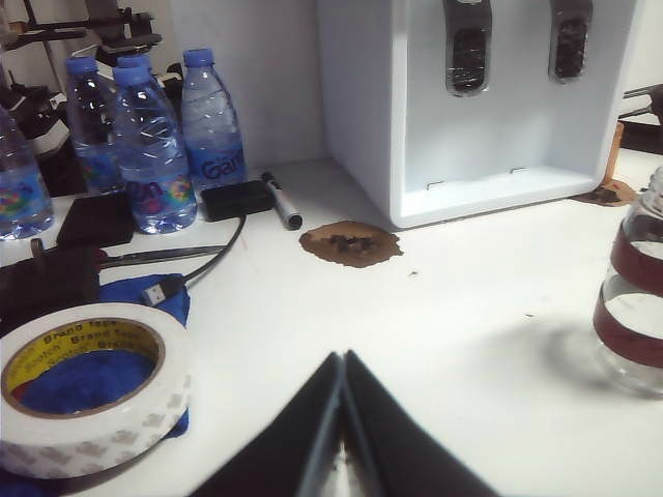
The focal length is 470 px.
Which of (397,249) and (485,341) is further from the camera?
(397,249)

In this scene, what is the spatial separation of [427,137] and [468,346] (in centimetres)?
22.2

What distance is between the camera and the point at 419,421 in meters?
0.288

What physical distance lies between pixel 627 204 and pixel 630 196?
0.073 feet

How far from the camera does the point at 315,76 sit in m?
0.628

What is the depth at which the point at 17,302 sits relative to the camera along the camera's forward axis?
12.94 inches

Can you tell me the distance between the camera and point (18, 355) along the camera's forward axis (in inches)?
11.34

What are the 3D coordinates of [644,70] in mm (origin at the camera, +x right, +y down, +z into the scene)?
(475, -280, 734)

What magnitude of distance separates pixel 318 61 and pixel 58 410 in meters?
0.505

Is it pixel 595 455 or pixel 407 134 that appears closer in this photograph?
pixel 595 455

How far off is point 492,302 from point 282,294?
0.567 ft

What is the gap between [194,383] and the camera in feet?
1.056

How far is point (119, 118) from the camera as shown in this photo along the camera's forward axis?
1.457 ft

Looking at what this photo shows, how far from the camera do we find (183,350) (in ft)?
0.975

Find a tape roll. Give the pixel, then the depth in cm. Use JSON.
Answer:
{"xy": [88, 388], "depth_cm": 28.1}

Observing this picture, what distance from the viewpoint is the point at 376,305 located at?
0.380 metres

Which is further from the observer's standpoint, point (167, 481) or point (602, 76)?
point (602, 76)

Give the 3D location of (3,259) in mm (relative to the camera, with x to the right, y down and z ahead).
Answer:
(-337, 9, 472)
